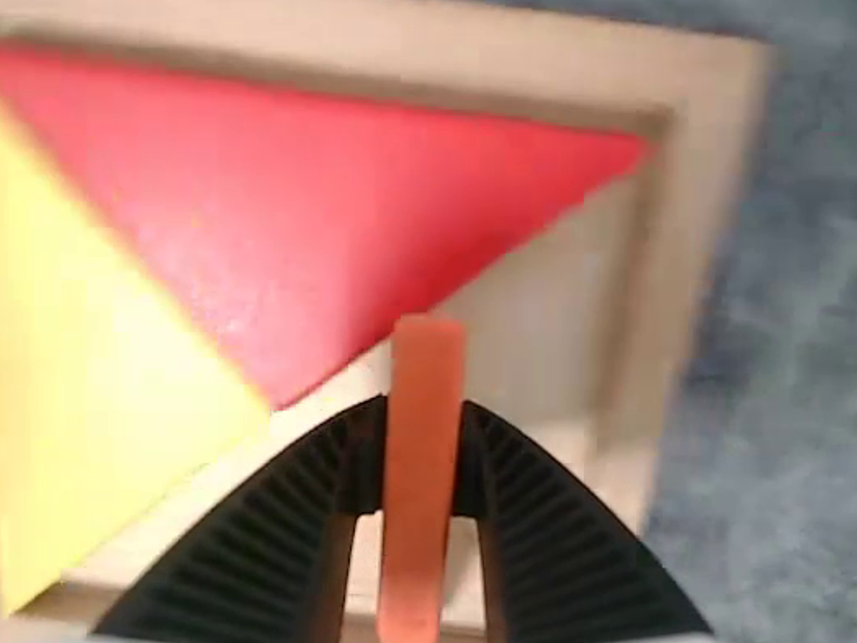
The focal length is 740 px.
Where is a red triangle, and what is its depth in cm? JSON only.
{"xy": [301, 220], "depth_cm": 11.7}
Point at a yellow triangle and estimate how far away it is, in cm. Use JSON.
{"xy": [105, 396], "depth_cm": 12.8}
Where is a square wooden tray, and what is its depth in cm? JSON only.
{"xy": [614, 277], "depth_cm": 12.0}
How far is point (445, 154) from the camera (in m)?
0.11
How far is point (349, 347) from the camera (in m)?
0.12
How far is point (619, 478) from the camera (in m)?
0.13
